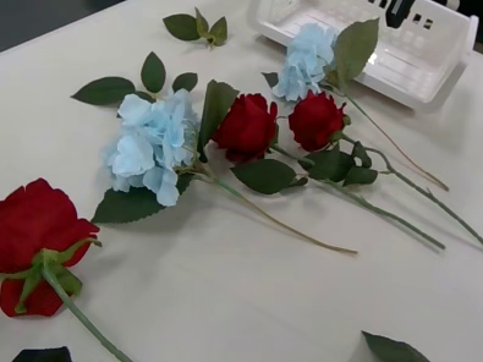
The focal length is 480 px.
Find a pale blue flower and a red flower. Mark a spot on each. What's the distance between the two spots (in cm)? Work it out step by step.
Pale blue flower: at (306, 60), depth ~ 67.7 cm
Red flower: at (250, 126), depth ~ 54.6 cm
Gap across the image ~ 11.5 cm
Depth gap = 67.7 - 54.6 = 13.1 cm
Straight-line distance = sqrt(gap across the image**2 + depth gap**2) = sqrt(11.5**2 + 13.1**2) = 17.4 cm
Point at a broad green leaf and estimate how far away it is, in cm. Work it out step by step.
Location: (109, 91)
Opposite edges: (78, 91), (135, 91)
Size in pixels = 135 - 78 = 57 px
True size ~ 6.7 cm
Depth = focal length * true size / size in pixels = 480 * 6.7 / 57 = 56.4 cm
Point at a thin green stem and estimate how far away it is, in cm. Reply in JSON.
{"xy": [48, 273], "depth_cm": 37.3}
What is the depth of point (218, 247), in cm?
47.9
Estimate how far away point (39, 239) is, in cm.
37.0
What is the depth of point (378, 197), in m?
0.611
